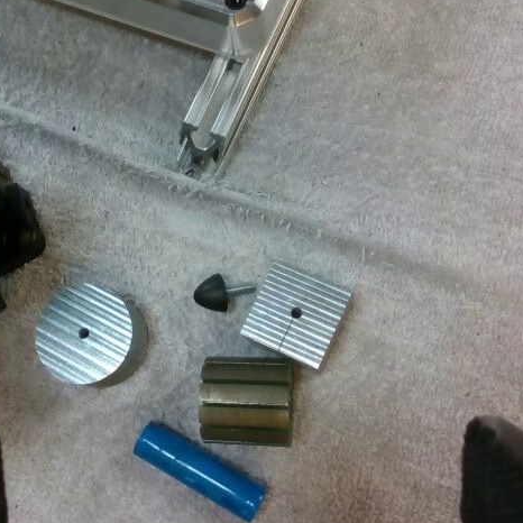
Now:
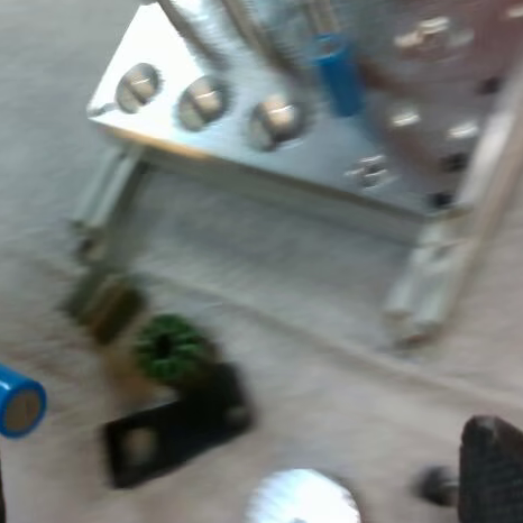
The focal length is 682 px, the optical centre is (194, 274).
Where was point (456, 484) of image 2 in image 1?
[235, 290]
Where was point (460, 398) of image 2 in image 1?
[244, 212]
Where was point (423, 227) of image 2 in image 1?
[215, 35]
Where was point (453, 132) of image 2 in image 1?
out of view
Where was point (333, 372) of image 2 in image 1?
[126, 191]
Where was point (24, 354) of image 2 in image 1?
out of view
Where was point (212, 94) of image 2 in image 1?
out of view
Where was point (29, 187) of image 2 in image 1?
out of view
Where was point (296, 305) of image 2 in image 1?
[90, 124]
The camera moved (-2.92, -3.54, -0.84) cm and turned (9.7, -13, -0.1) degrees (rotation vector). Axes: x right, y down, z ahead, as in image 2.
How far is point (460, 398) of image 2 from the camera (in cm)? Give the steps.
In image 1: (244, 212)
Lens distortion: small
Corrected for the turn = (244, 212) rotated by (-9.7, 13, 0.1) degrees = (405, 328)
Shift in y = 328 - 398 = -70 px
Pixels from centre = 328 - 274 = 54 px
Depth = (focal length * move down - pixels from centre * move ahead) / shift = (682 * (-3.54) - 54 * (-0.84)) / (-70) = (-2414.28 - (-45.36)) / (-70) = -2368.92 / (-70) = 33.8 cm
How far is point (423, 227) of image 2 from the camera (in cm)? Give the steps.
In image 1: (215, 35)
Lens distortion: small
Corrected for the turn = (215, 35) rotated by (-9.7, 13, 0.1) degrees = (370, 154)
Shift in y = 154 - 227 = -73 px
Pixels from centre = 154 - 274 = -120 px
Depth = (focal length * move down - pixels from centre * move ahead) / shift = (682 * (-3.54) - (-120) * (-0.84)) / (-73) = (-2414.28 - 100.8) / (-73) = -2515.08 / (-73) = 34.5 cm
